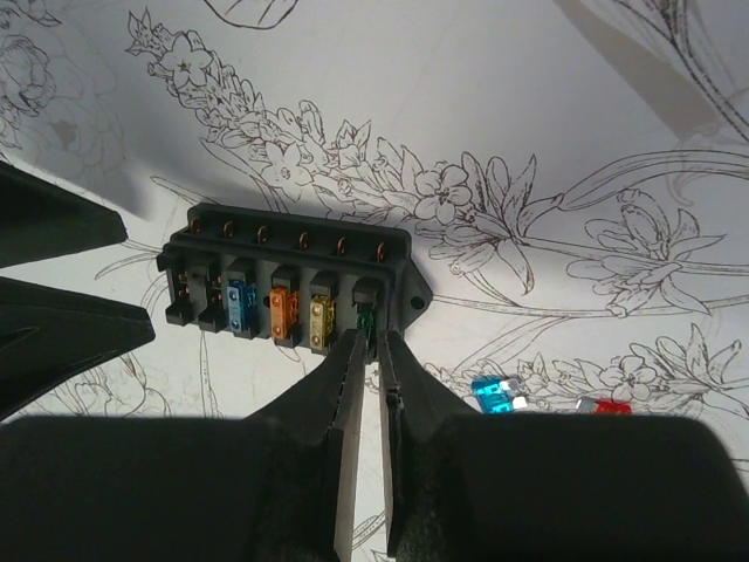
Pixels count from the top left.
(1) How far to the side of the end effector does the fuse box at pixel 293,280 lie in cm?
Solution: 2.5 cm left
(2) How far ahead of the fingertips is the fuse box at pixel 293,280, measured along the gripper's pointing direction in cm?
Solution: 2.6 cm
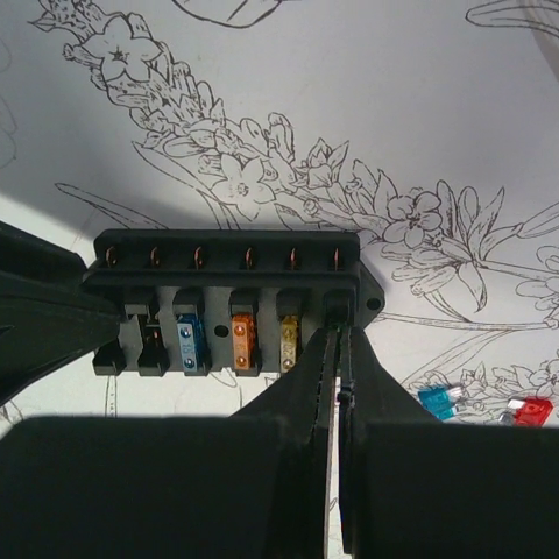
(3) How far to the side of the end effector does the blue fuse at pixel 192,342 lie in cm?
Solution: 4.4 cm left
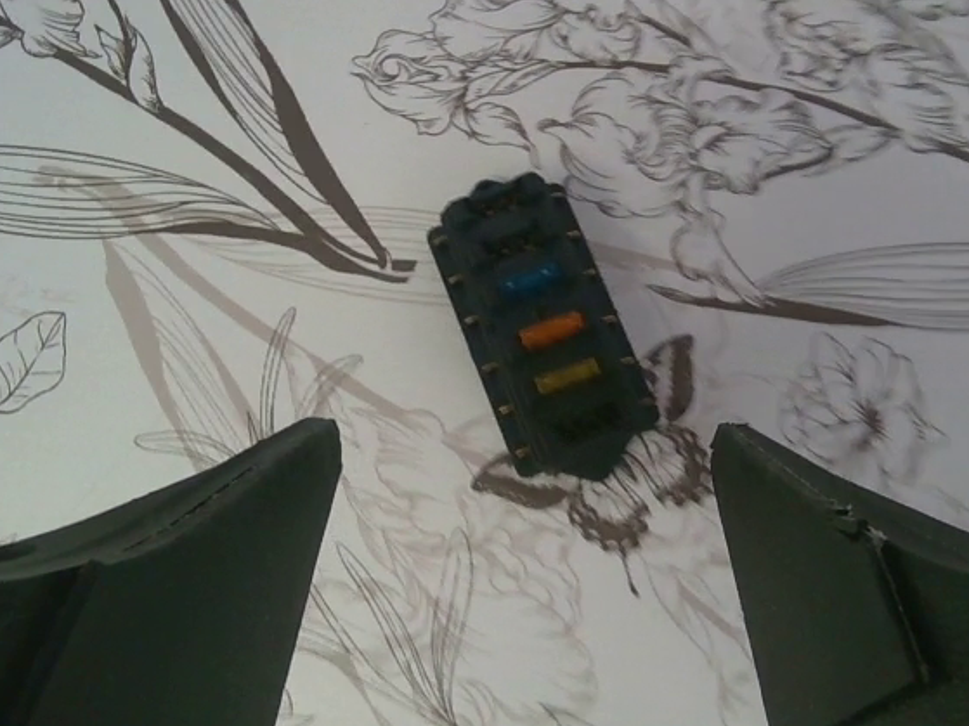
(4) How far to the side of the end effector does the blue fuse at pixel 524,285 lie in cm?
Solution: 0.2 cm right
